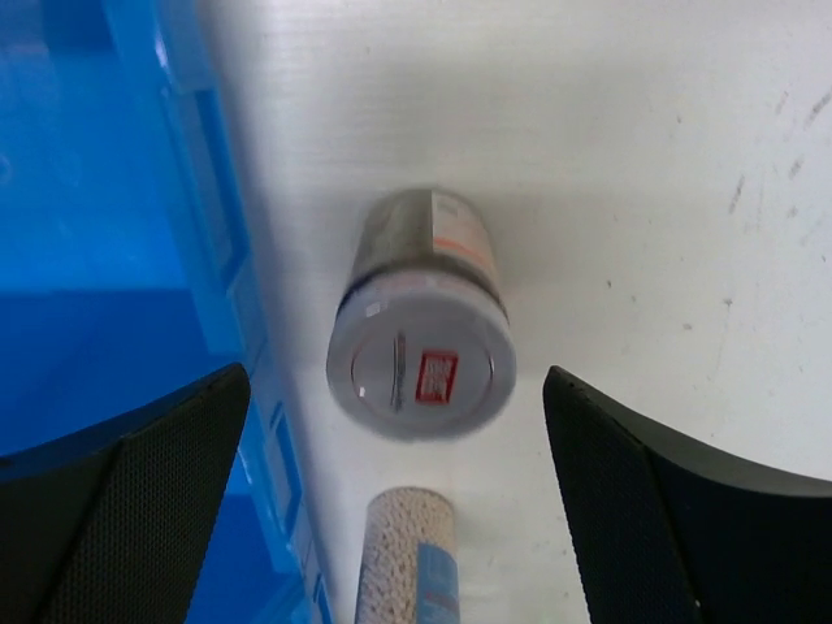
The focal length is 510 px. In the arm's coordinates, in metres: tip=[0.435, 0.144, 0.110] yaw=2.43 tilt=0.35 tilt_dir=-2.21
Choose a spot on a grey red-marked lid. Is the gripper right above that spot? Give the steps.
Grey red-marked lid: at (421, 352)
Going straight down, the gripper lands at: (396, 357)
Error right in the image ~ 0.008 m
Error up in the image ~ 0.002 m
Image right, in the arm's axes = (cos(yaw), sin(yaw)) = (cos(2.43), sin(2.43)) = (-0.757, 0.653)
Image up, in the arm's axes = (-sin(yaw), cos(yaw)) = (-0.653, -0.757)
Move = error right * image right + error up * image up = 0.008 * (-0.757, 0.653) + 0.002 * (-0.653, -0.757) = (-0.007, 0.004) m
New position = tip + move = (0.435, 0.144) + (-0.007, 0.004) = (0.428, 0.148) m
Length of the move = sqrt((-0.007)**2 + 0.004**2) = 0.008 m
Lined up (within 0.02 m)? 0.008 < 0.02, so yes
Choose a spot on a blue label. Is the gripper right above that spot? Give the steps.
Blue label: at (438, 586)
Going straight down, the gripper lands at: (396, 357)
Error right in the image ~ 0.018 m
Error up in the image ~ -0.180 m
Image right, in the arm's axes = (cos(yaw), sin(yaw)) = (cos(2.43), sin(2.43)) = (-0.757, 0.653)
Image up, in the arm's axes = (-sin(yaw), cos(yaw)) = (-0.653, -0.757)
Move = error right * image right + error up * image up = 0.018 * (-0.757, 0.653) + (-0.180) * (-0.653, -0.757) = (0.104, 0.148) m
New position = tip + move = (0.435, 0.144) + (0.104, 0.148) = (0.539, 0.292) m
Length of the move = sqrt(0.104**2 + 0.148**2) = 0.181 m
Lined up (within 0.02 m)? 0.181 >= 0.02, so no
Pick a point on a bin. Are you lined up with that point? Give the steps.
Bin: at (105, 220)
Going straight down, the gripper lands at: (396, 357)
Error right in the image ~ -0.139 m
Error up in the image ~ 0.011 m
Image right, in the arm's axes = (cos(yaw), sin(yaw)) = (cos(2.43), sin(2.43)) = (-0.757, 0.653)
Image up, in the arm's axes = (-sin(yaw), cos(yaw)) = (-0.653, -0.757)
Move = error right * image right + error up * image up = -0.139 * (-0.757, 0.653) + 0.011 * (-0.653, -0.757) = (0.098, -0.099) m
New position = tip + move = (0.435, 0.144) + (0.098, -0.099) = (0.533, 0.045) m
Length of the move = sqrt(0.098**2 + (-0.099)**2) = 0.139 m
Lined up (within 0.02 m)? 0.139 >= 0.02, so no
